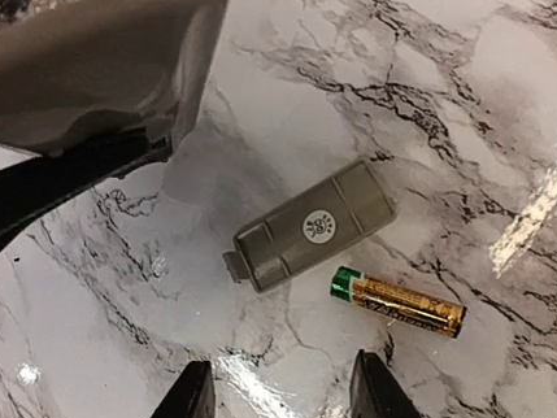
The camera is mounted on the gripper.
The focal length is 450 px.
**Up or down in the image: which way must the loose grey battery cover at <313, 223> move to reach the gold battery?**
Down

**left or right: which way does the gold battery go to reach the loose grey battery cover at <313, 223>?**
Left

